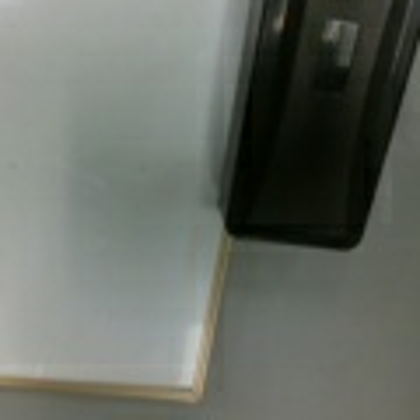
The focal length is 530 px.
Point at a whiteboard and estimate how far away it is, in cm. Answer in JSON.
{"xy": [106, 176], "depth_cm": 19.8}
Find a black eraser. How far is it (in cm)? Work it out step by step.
Position in the image: (306, 131)
Edge pixels: (245, 100), (389, 132)
Span in pixels = √((389 - 245)² + (132 - 100)²) = 148 px
Actual span ≈ 4.7 cm
Distance = focal length · actual span / span in pixels = 530 · 4.7 / 148 = 16.8 cm
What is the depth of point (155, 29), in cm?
18.0
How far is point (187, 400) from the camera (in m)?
0.242
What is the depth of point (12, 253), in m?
0.209
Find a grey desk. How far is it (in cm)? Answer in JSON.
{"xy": [334, 334], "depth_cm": 24.7}
